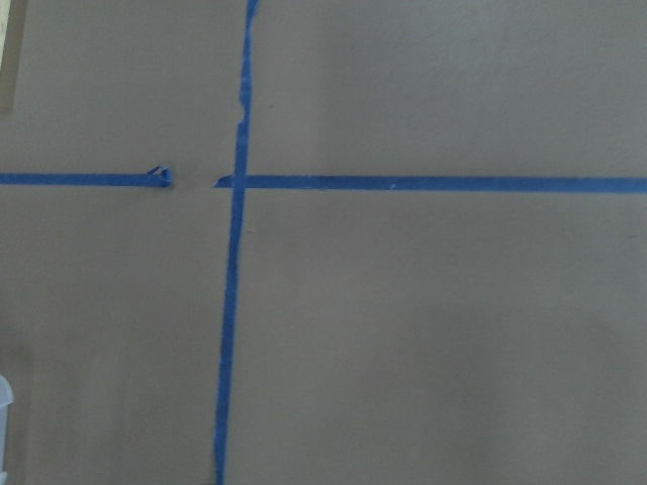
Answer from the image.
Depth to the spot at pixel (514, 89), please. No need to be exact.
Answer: 31 cm
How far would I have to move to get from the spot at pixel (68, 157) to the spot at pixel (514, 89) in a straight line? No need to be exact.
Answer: 34 cm
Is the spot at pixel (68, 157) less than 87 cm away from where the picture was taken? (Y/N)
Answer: Y
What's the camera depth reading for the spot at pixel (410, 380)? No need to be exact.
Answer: 31 cm
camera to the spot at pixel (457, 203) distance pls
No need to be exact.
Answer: 31 cm
